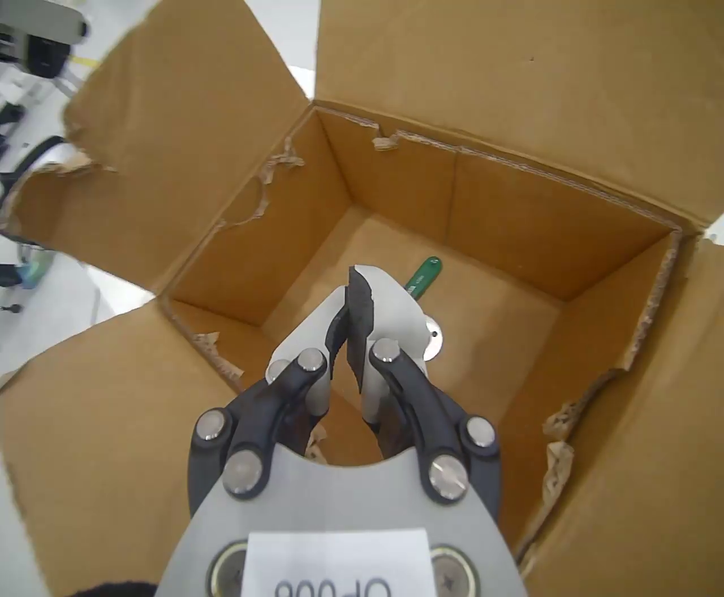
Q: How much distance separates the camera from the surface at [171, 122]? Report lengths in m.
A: 0.202 m, roughly.
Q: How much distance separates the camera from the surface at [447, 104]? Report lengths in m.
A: 0.195 m, roughly.
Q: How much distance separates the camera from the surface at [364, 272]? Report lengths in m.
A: 0.114 m, roughly.
